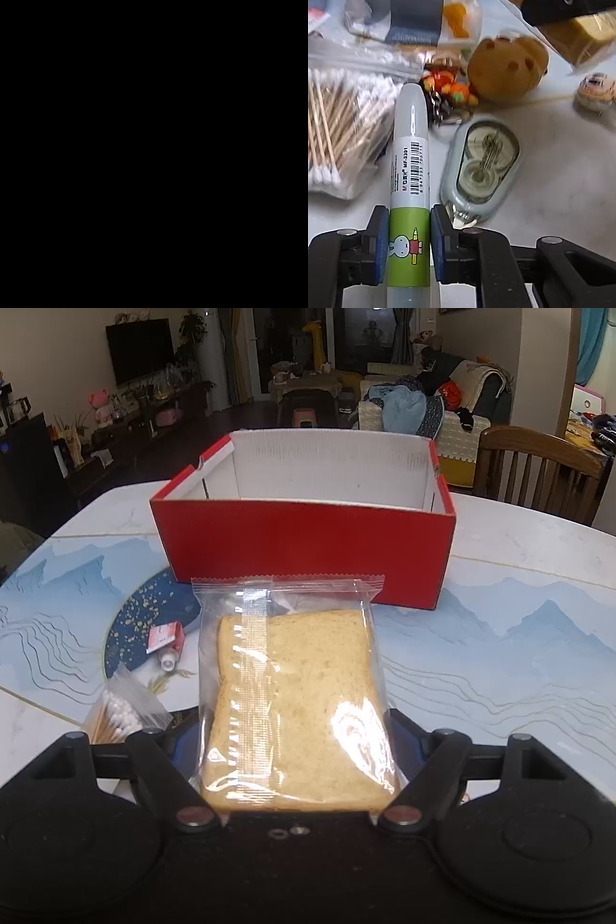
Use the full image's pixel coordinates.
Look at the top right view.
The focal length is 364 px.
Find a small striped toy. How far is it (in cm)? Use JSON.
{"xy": [604, 96], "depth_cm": 28.1}
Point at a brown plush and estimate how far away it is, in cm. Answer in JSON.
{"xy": [507, 67], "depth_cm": 24.7}
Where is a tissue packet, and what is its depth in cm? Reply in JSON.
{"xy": [413, 4], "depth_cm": 29.6}
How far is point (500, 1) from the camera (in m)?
0.389
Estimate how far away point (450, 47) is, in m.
0.303
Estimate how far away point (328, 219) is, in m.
0.202
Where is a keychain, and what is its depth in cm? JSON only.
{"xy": [452, 91], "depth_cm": 25.5}
